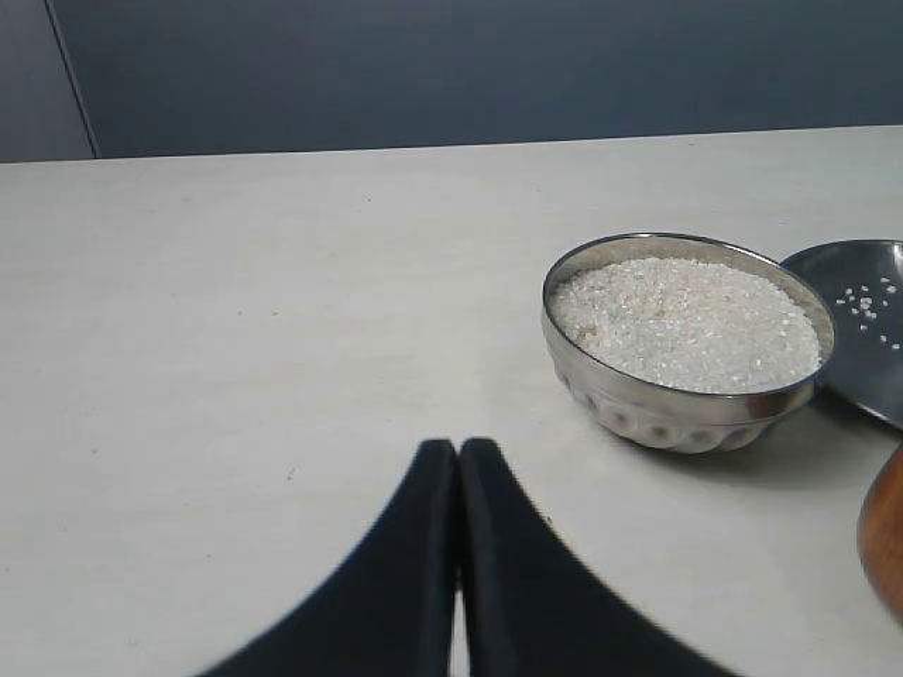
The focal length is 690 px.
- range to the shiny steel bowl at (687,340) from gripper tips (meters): 0.240
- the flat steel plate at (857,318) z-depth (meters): 0.424
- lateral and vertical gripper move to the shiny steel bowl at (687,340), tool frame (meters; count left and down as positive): (-0.112, 0.059)
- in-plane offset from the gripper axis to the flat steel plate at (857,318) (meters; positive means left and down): (-0.244, 0.083)
